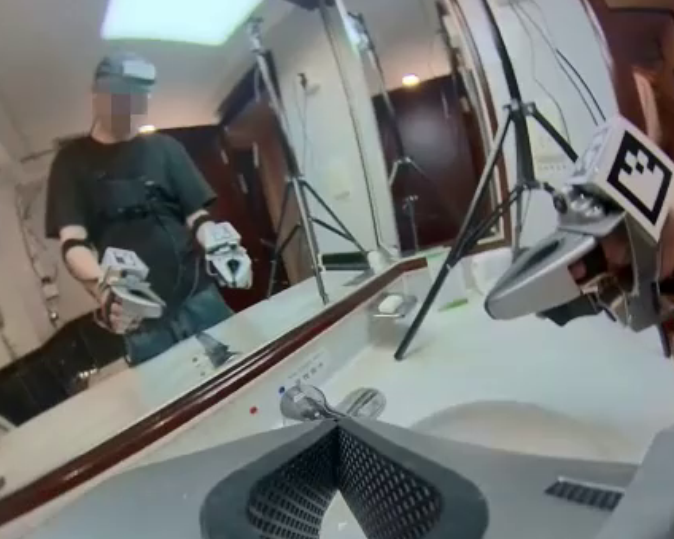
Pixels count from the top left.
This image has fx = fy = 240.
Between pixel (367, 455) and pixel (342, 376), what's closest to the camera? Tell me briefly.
Of pixel (367, 455) and pixel (342, 376), nearest the camera position is pixel (367, 455).

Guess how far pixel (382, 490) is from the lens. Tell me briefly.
The z-distance from the camera to pixel (382, 490) is 67 millimetres.

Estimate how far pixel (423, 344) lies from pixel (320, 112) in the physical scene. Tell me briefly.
A straight line from pixel (320, 112) to pixel (423, 344) would be 978 millimetres long.

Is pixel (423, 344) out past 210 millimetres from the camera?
yes

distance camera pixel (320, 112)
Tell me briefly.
Pixel (320, 112) sits 934 millimetres from the camera.

